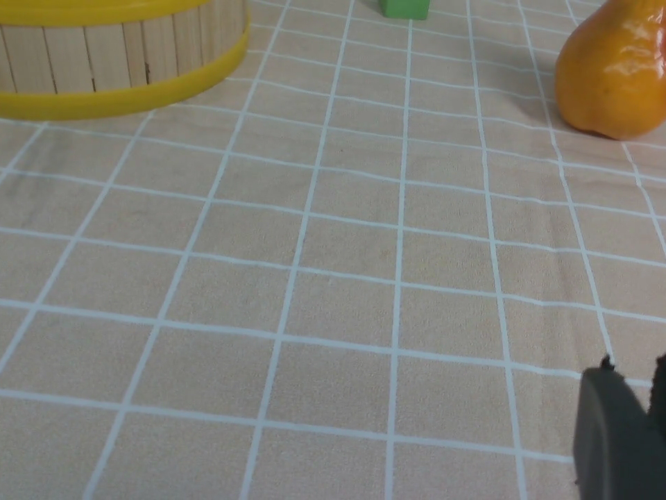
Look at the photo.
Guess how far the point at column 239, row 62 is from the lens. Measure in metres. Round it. about 0.42 metres
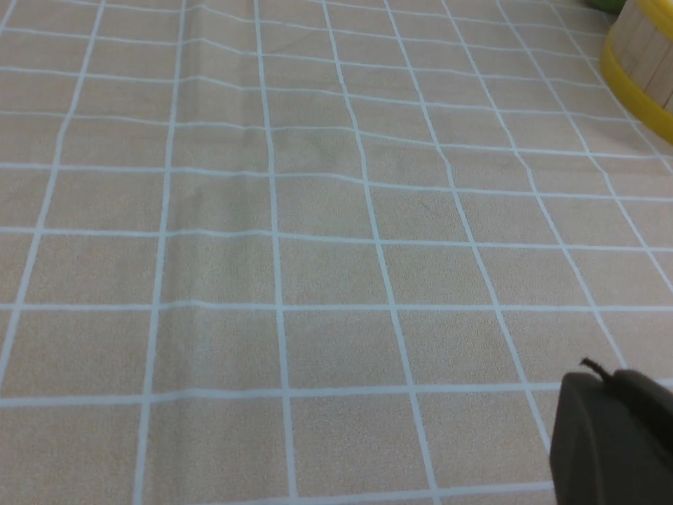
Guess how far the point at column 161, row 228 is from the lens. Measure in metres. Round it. about 0.28 metres
